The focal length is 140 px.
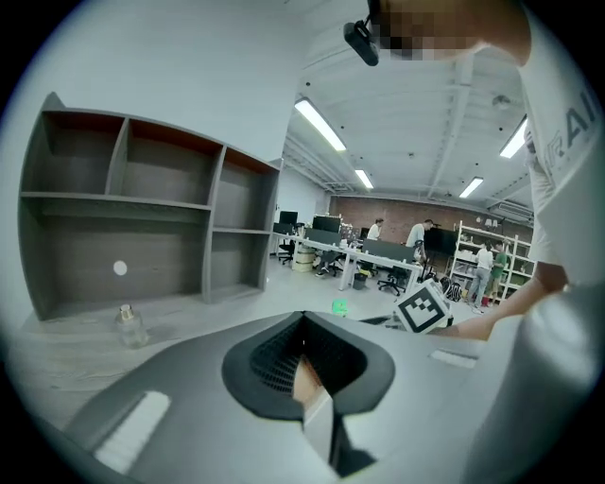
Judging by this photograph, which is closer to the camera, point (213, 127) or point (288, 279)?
point (213, 127)

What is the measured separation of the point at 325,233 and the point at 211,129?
2.456 meters

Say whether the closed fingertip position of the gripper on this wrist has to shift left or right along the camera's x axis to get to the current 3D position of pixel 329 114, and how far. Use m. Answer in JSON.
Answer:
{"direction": "right", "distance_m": 0.447}

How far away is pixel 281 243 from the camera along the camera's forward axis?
14.060 ft

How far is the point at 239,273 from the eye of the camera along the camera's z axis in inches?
25.65

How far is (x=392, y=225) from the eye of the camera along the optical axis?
4.271m

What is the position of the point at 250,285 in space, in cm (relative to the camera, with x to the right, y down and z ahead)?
(-25.2, 21.5, 66.7)

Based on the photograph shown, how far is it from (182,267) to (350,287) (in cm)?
277.9

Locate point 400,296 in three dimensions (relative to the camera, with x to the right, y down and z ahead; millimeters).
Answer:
(1979, 1095, 2417)

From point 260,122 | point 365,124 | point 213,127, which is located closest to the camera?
point 213,127

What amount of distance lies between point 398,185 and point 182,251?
496.4cm

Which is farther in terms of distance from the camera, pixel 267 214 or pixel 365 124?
pixel 365 124

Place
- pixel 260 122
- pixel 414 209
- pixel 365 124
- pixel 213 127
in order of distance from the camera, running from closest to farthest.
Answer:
pixel 213 127, pixel 260 122, pixel 365 124, pixel 414 209

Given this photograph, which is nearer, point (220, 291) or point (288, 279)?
point (220, 291)

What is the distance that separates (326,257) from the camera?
9.928 ft

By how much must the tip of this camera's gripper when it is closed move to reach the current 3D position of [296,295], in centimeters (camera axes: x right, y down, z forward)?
(-8.2, 77.6, 200.7)

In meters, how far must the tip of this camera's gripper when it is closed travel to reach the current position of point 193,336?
0.400

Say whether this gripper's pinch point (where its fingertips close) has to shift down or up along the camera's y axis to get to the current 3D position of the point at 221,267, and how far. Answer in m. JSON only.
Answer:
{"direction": "down", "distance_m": 0.059}

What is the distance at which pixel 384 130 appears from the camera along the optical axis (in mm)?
1874

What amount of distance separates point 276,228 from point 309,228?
3.371 feet

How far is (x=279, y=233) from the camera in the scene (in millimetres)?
3535

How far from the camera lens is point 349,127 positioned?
6.664ft

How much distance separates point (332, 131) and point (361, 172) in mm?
1639

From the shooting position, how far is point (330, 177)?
4176mm

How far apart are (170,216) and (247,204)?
12.53 inches

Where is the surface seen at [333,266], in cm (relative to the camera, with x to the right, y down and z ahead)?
(80.2, 61.5, 349.7)

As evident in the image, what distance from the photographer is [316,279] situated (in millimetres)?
2927
